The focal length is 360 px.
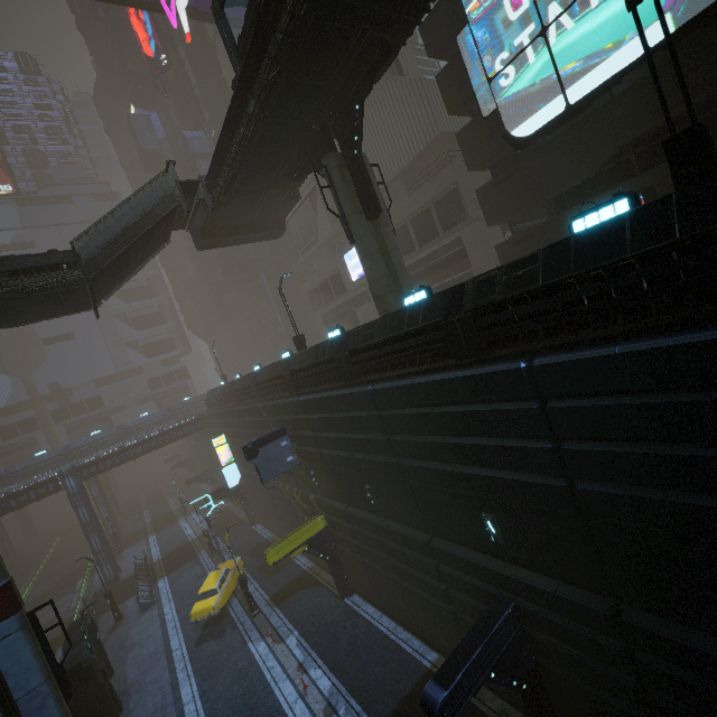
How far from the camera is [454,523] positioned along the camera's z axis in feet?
38.5

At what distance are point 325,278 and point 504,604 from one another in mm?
34130

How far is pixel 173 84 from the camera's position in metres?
52.4

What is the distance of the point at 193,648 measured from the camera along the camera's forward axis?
21.2 m

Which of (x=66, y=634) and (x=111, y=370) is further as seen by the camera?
(x=111, y=370)

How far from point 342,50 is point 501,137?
8.38 meters

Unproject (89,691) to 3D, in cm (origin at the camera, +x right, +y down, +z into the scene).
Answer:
(-1328, 1643, 1767)

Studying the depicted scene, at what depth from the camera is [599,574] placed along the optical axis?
820 centimetres

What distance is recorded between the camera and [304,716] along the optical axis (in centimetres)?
1470

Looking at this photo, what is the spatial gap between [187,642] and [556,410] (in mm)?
26187

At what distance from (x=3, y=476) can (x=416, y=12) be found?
190 feet

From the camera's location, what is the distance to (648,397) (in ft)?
20.3

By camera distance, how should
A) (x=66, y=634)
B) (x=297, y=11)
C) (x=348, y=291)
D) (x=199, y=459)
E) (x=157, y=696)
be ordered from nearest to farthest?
(x=297, y=11) < (x=66, y=634) < (x=157, y=696) < (x=348, y=291) < (x=199, y=459)

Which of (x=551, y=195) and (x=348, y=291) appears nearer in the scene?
(x=551, y=195)

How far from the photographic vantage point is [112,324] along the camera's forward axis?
234ft

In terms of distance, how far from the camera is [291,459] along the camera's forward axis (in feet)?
63.4

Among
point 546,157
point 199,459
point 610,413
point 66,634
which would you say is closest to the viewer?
point 610,413

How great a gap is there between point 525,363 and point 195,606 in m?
25.2

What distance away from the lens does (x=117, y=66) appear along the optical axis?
6038 cm

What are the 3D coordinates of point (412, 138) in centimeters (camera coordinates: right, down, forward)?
(386, -1565, 2548)

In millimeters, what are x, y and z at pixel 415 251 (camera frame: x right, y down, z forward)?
(4485, -8482, 28422)

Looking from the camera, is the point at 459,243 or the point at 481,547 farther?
the point at 459,243

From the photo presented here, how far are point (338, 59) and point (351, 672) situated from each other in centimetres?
2472
